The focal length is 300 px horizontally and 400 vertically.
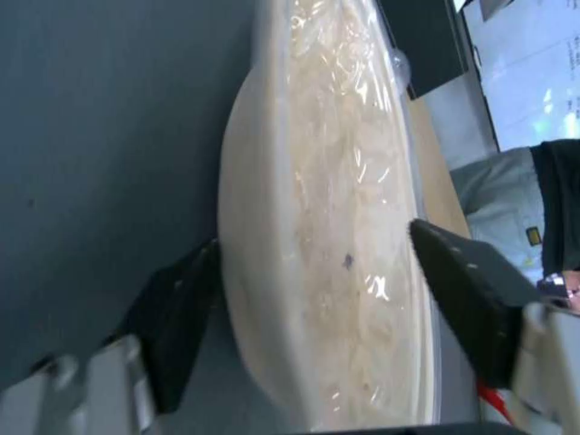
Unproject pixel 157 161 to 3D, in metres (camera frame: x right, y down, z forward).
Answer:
(-0.050, -0.018, 0.112)

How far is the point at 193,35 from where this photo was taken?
0.137 meters

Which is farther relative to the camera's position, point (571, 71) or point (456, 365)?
point (571, 71)

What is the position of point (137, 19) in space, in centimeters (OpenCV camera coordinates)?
(-6.0, -6.1, 11.5)

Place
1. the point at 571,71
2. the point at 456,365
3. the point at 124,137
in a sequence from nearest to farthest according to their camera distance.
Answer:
the point at 124,137 < the point at 456,365 < the point at 571,71

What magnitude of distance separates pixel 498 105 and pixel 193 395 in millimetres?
3227

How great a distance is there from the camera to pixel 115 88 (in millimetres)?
103

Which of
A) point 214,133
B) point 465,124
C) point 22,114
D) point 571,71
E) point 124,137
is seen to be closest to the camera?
point 22,114

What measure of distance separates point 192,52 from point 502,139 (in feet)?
11.056

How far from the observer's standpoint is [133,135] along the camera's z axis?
0.106 metres

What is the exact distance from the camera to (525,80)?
238.3cm

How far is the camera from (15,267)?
75 millimetres

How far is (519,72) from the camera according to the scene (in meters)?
2.366

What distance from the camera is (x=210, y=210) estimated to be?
0.430 feet

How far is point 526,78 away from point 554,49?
21.7 centimetres

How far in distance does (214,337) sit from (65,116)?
8.1 cm

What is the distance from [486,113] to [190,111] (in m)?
3.343

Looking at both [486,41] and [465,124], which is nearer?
[486,41]

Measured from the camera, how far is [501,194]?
1.025m

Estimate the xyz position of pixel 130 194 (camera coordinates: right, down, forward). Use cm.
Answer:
(-5.5, -0.8, 10.2)

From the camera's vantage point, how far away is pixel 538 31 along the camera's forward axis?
2169 millimetres

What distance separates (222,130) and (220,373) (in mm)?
85

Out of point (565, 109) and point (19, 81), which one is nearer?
point (19, 81)
